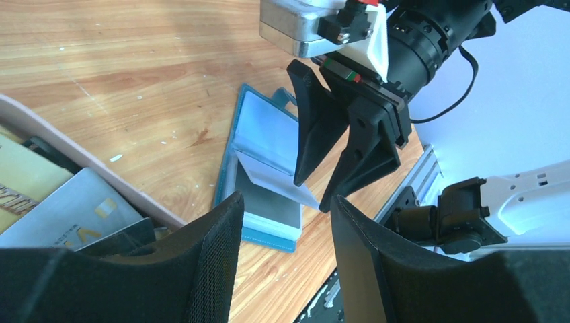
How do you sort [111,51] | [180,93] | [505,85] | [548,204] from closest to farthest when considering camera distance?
[111,51] < [180,93] < [548,204] < [505,85]

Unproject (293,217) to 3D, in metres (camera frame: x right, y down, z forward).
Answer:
(0.003, 0.054, 0.300)

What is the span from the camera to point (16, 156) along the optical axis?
0.504ft

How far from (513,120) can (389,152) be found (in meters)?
0.537

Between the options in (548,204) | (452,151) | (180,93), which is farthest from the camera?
(452,151)

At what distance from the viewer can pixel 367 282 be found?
81mm

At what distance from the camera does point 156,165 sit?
23.0cm

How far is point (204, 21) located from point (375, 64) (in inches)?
8.00

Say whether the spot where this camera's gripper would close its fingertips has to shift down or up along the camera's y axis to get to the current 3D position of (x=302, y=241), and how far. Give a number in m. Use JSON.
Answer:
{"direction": "down", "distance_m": 0.068}

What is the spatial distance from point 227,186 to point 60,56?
0.499 ft

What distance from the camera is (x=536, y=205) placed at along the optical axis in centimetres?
31.8

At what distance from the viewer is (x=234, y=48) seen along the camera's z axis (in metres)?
0.317

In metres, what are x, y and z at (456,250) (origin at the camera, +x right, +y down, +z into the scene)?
(0.226, 0.117, 0.392)

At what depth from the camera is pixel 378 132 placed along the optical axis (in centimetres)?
19.2

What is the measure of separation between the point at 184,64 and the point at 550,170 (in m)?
0.403

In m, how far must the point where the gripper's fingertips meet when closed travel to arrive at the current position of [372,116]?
0.075

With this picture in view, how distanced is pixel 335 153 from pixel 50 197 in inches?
12.69

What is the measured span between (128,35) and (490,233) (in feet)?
1.467

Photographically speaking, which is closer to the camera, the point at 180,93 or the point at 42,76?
the point at 42,76

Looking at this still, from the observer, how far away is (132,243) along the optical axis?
16.7 centimetres

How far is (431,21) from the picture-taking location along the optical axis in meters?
0.202

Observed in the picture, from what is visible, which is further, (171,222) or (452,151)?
(452,151)

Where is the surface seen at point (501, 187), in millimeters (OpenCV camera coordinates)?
(261, 28, 356)

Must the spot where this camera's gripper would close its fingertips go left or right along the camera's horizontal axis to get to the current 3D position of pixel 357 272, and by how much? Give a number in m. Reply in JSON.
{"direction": "right", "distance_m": 0.022}

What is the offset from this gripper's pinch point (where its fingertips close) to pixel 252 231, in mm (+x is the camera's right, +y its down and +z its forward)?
(-34, 43, 118)

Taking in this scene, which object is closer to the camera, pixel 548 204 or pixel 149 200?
pixel 149 200

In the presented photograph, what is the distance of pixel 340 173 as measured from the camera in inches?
9.14
